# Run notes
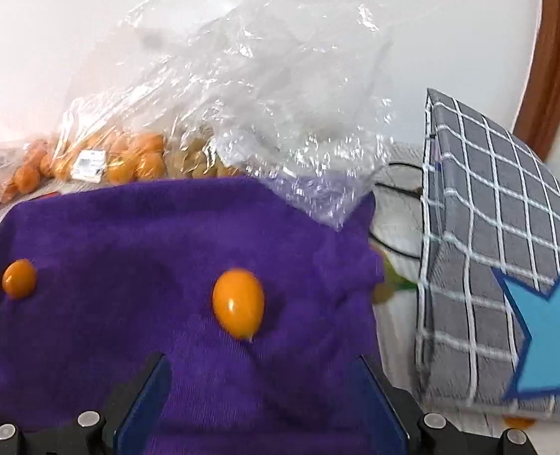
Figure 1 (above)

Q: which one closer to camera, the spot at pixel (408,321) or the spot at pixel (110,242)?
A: The spot at pixel (408,321)
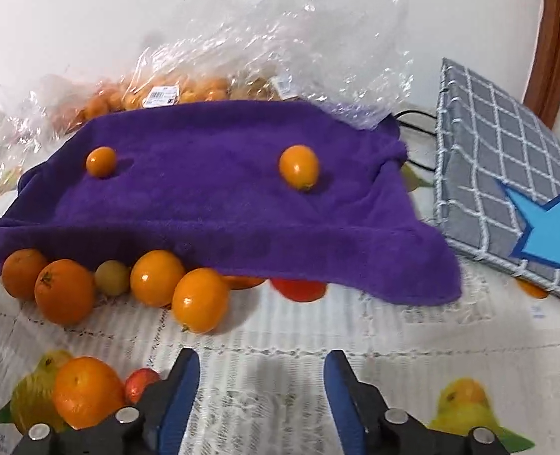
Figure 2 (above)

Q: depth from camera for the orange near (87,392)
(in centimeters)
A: Around 10.7cm
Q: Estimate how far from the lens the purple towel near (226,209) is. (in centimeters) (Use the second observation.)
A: Around 23.2cm
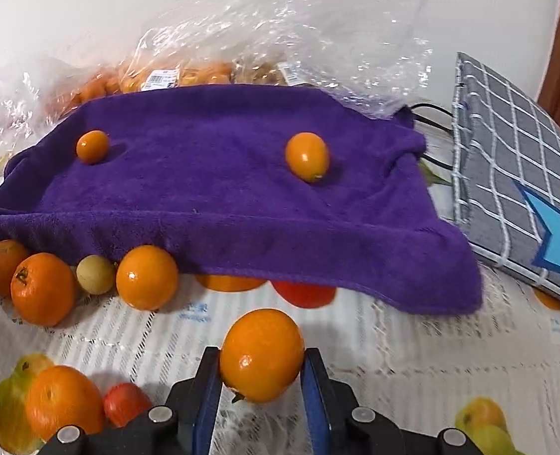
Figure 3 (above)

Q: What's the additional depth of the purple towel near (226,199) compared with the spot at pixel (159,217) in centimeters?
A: Around 5.9cm
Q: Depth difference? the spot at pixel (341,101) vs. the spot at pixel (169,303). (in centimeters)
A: Around 12.0cm
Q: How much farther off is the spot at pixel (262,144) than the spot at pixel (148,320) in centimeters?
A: Around 11.2cm
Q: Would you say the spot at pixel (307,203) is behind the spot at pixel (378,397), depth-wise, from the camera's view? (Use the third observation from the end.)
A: Yes
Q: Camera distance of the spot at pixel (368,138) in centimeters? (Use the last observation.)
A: Around 26.6cm
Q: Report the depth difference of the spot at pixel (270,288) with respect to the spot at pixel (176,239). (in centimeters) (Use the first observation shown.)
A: Around -3.3cm
